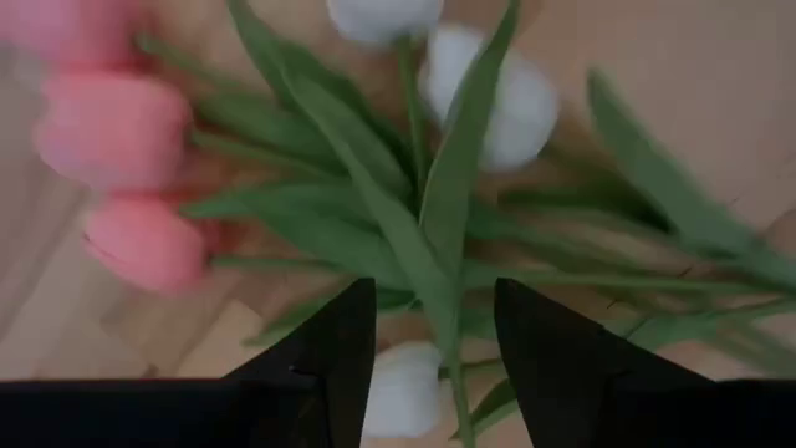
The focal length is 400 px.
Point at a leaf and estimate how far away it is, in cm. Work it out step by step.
Position in the image: (712, 232)
Edges: (589, 101), (733, 254)
Apparent size = sqrt((733 - 589)^2 + (254 - 101)^2) = 210 px
Physical size: about 7.1 cm
Depth = focal length * physical size / apparent size = 400 * 7.1 / 210 = 13.5 cm
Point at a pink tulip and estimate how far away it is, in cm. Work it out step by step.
Position in the image: (117, 117)
Edges: (106, 190), (117, 73)
Apparent size = sqrt((117 - 106)^2 + (190 - 73)^2) = 118 px
Physical size: about 3.7 cm
Depth = focal length * physical size / apparent size = 400 * 3.7 / 118 = 12.5 cm
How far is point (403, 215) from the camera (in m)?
0.127
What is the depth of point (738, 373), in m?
0.152
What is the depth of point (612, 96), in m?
0.133
